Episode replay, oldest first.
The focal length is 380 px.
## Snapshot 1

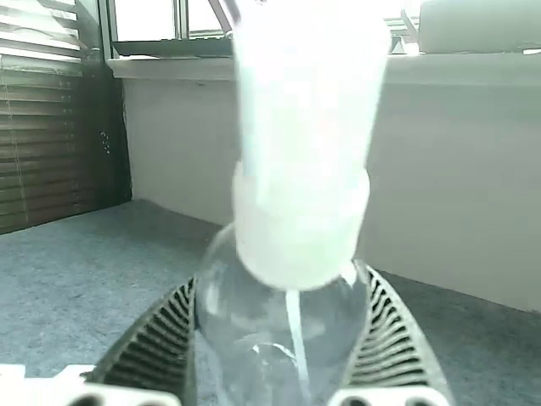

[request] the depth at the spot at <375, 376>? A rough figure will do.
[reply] ~8 centimetres
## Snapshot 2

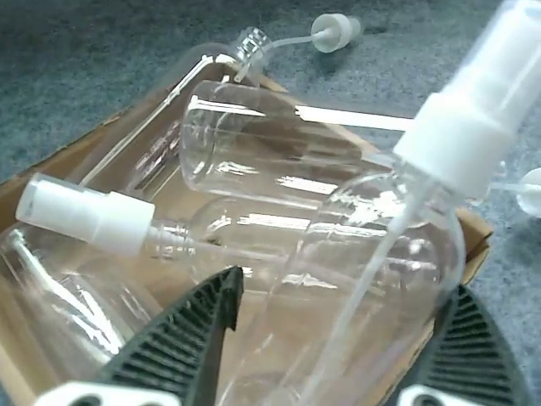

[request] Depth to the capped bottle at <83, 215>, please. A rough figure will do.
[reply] ~14 centimetres
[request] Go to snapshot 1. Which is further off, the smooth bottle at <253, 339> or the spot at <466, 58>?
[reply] the spot at <466, 58>
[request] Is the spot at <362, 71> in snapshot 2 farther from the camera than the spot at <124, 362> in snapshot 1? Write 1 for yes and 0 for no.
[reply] 1
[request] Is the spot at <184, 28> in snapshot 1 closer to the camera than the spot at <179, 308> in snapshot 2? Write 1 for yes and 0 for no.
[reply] 0
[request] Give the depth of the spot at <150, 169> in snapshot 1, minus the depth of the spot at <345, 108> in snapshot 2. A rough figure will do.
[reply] 60 centimetres
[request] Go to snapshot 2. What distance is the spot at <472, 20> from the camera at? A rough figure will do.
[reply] ~29 centimetres
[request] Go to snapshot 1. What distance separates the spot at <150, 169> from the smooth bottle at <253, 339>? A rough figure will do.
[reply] ~79 centimetres
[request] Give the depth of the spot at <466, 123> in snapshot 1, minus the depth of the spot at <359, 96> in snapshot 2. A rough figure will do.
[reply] 22 centimetres
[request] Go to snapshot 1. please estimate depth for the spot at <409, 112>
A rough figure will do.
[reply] ~50 centimetres
